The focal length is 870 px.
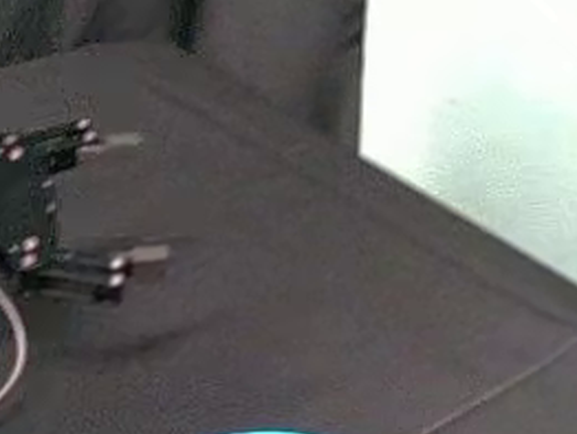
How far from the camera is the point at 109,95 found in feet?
2.613

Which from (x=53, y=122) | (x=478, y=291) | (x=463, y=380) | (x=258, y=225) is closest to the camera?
(x=463, y=380)

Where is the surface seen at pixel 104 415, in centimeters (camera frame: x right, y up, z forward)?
(-9.9, -10.6, 45.2)

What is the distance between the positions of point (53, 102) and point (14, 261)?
40.7 centimetres

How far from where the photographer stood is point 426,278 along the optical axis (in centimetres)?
56.9

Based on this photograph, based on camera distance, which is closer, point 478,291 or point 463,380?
point 463,380

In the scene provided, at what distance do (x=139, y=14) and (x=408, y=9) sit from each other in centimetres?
30.2

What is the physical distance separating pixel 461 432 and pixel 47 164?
0.259 meters

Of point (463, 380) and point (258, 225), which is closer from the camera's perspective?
point (463, 380)

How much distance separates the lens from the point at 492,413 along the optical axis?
464 millimetres

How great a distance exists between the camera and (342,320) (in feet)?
1.734

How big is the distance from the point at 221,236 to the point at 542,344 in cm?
22.3

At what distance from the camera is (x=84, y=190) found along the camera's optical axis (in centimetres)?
65.5

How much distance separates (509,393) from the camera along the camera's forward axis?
0.478m

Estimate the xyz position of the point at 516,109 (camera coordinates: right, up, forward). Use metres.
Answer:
(0.228, 0.105, 0.925)

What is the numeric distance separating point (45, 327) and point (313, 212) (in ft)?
0.704

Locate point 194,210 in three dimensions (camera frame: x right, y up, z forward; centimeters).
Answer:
(-6.8, 0.4, 63.3)

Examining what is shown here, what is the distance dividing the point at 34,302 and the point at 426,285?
0.249m

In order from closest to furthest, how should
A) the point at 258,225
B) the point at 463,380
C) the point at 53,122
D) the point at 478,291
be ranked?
the point at 463,380 → the point at 478,291 → the point at 258,225 → the point at 53,122

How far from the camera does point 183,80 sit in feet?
2.716

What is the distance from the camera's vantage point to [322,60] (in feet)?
3.110

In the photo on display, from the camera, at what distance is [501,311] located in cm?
54.1
